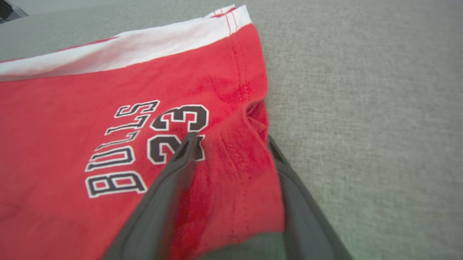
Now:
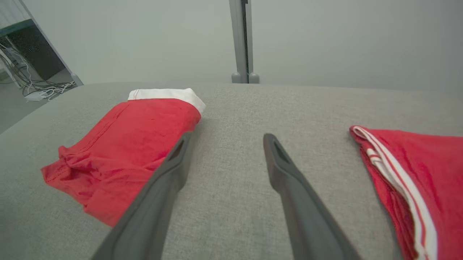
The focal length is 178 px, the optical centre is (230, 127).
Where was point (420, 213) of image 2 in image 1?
out of view
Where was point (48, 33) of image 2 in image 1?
out of view
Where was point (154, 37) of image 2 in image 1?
out of view
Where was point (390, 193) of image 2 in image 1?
out of view
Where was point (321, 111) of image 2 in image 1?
[414, 73]
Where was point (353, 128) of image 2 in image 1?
out of view
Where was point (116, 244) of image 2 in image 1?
on the gripper
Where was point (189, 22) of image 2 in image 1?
out of view
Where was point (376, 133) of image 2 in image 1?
out of view
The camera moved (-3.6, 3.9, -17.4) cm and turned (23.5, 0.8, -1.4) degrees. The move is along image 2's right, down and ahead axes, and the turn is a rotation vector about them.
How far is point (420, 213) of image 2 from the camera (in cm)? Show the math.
Same point in image 1: out of view, so can't triangulate
Depth by eye ≈ 13.3 cm
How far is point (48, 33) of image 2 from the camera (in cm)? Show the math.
Same point in image 1: out of view, so can't triangulate
Depth by eye ≈ 83.5 cm
